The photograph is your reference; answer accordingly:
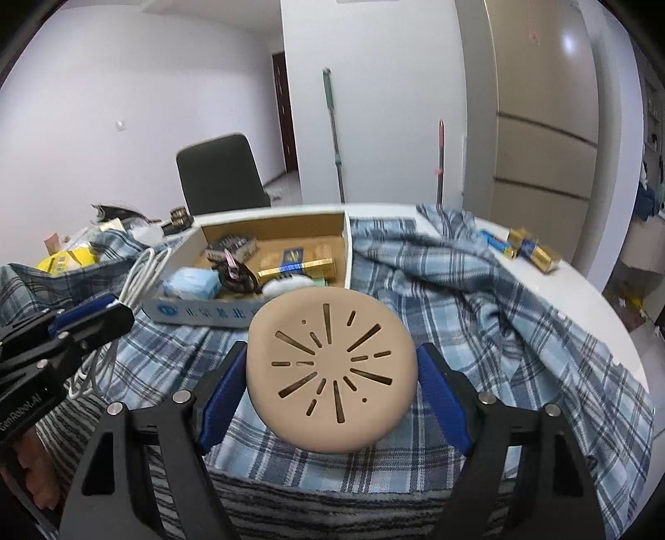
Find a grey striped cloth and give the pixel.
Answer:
(332, 511)

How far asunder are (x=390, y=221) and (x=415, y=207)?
101 millimetres

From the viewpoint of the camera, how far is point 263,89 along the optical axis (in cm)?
293.9

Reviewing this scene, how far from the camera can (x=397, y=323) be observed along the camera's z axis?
4.60 inches

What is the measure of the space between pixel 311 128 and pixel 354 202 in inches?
19.64

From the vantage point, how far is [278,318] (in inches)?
4.47

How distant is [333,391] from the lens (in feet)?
0.33

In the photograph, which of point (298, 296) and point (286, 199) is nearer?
point (298, 296)

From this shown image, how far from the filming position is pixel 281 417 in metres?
0.09

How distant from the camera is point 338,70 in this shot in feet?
3.35

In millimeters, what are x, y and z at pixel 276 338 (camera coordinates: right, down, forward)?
(-24, 27, 109)

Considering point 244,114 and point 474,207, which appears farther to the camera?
point 244,114

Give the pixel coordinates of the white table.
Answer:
(582, 287)

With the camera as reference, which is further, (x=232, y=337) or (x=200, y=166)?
(x=200, y=166)

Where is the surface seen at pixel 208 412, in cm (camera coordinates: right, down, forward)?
(-4.0, 4.4, 6.7)

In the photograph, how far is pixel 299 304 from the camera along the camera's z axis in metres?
0.12

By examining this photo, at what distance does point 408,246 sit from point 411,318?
106 millimetres

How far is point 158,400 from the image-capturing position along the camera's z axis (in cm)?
16.5

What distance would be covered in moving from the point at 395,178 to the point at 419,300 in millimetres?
1236
